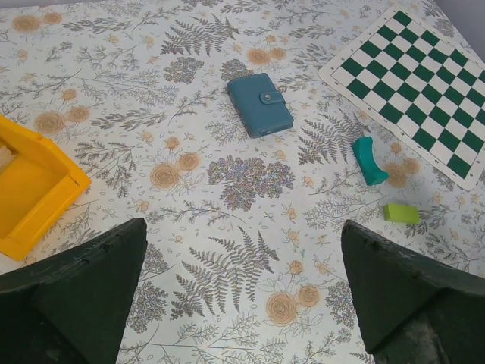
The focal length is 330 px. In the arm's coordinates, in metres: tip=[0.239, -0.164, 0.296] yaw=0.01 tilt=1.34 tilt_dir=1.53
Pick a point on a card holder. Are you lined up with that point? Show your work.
Card holder: pixel (255, 95)
Where the gripper would land, going straight down: (200, 303)
Gap right in the picture ~ 0.066 m
Gap up in the picture ~ 0.314 m
Picture right, in the arm's axes = (cos(yaw), sin(yaw)) = (cos(0.01), sin(0.01)) = (1.000, 0.010)
Picture up, in the arm's axes = (-sin(yaw), cos(yaw)) = (-0.010, 1.000)
Move = gap right * picture right + gap up * picture up = 0.066 * (1.000, 0.010) + 0.314 * (-0.010, 1.000) = (0.063, 0.315) m
Goal = tip + move = (0.239, -0.164) + (0.063, 0.315) = (0.302, 0.151) m
Distance to move = sqrt(0.063**2 + 0.315**2) = 0.321 m
Lined up (within 0.02 m)? 0.321 >= 0.02, so no
